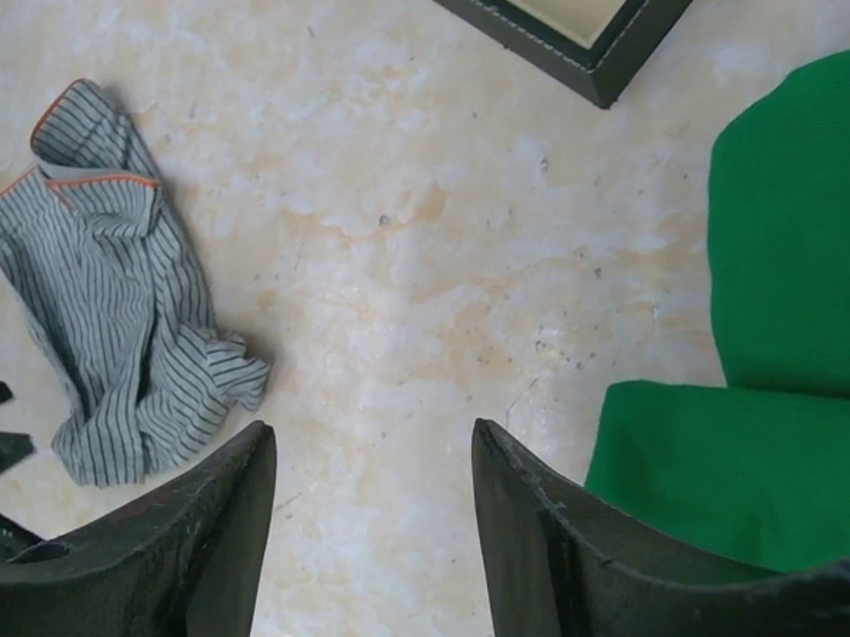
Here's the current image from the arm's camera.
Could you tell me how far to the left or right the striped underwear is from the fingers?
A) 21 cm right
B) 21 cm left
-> B)
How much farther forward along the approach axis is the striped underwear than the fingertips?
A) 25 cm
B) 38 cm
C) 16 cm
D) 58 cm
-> A)
